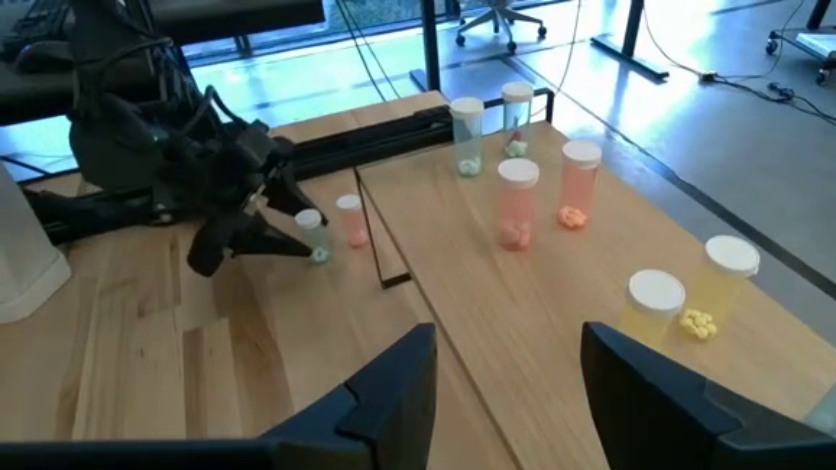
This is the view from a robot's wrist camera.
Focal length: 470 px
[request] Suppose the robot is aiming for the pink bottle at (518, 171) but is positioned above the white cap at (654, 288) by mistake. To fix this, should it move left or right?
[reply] left
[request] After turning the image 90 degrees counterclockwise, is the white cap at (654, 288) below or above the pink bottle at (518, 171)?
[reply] above
